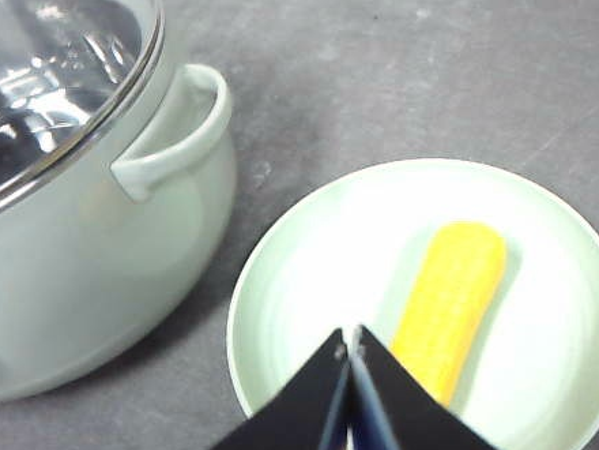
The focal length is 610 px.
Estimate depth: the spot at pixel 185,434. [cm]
32 cm

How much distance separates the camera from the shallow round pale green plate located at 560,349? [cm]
30 cm

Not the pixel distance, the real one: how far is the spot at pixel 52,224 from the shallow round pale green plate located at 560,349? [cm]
24 cm

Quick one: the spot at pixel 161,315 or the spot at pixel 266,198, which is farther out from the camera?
the spot at pixel 266,198

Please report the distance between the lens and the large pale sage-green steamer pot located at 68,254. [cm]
28 cm

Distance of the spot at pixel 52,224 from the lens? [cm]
27 cm

